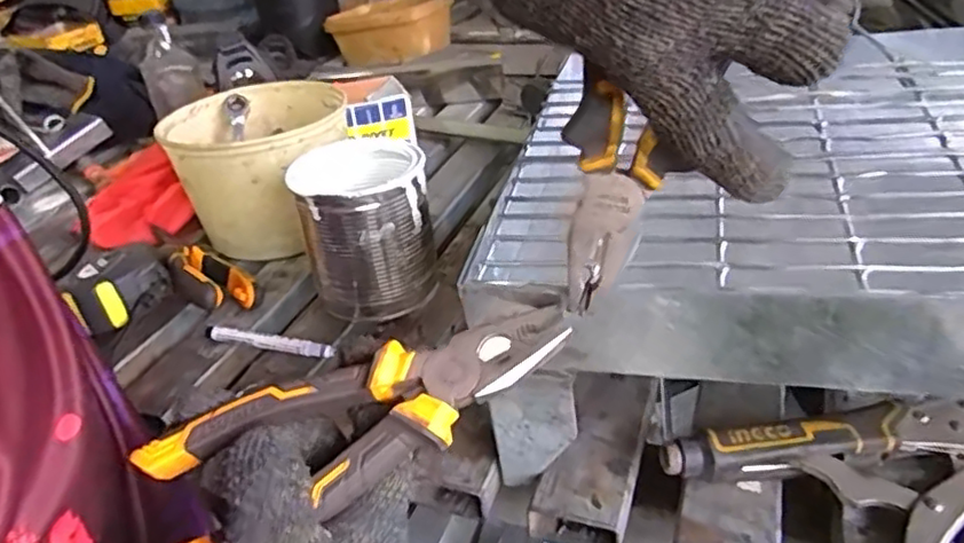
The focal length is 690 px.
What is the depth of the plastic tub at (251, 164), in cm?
65.0
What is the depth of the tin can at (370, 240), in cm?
53.9
